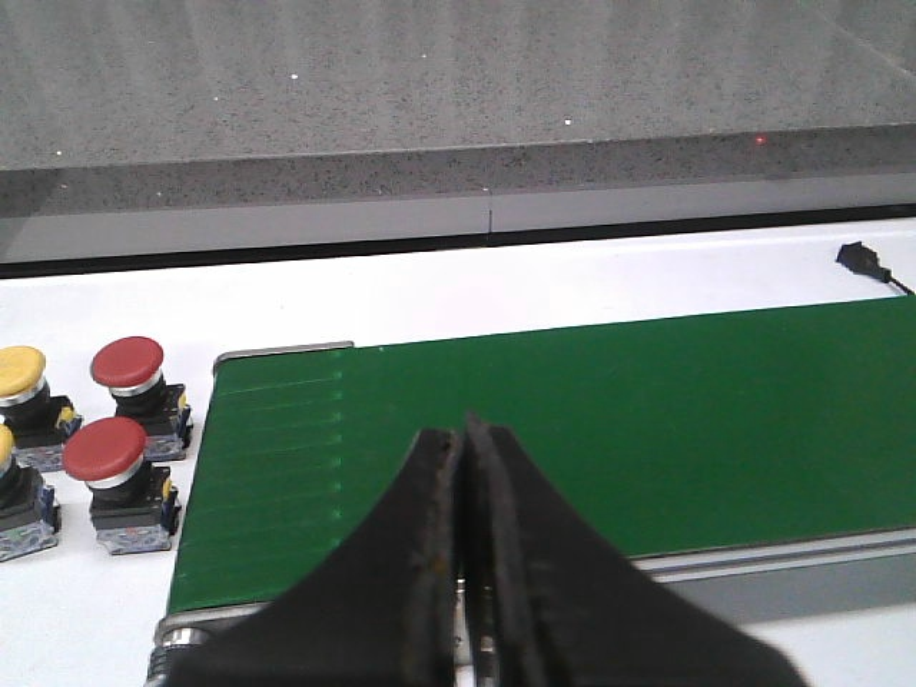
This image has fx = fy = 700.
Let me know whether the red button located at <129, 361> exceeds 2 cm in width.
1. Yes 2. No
1.
